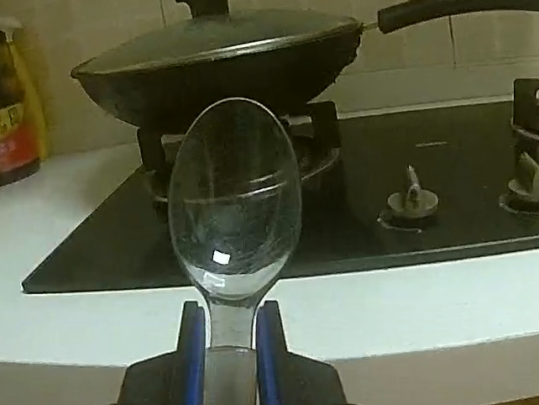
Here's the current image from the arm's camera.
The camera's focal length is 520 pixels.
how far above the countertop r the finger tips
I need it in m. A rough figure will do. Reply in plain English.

The tool tip's height over the countertop is 0.10 m.

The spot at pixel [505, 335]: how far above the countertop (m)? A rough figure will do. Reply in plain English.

Measured up from the countertop, the spot at pixel [505, 335] is at 0.00 m.

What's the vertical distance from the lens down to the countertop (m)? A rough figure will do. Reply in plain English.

The lens's height over the countertop is 0.18 m.

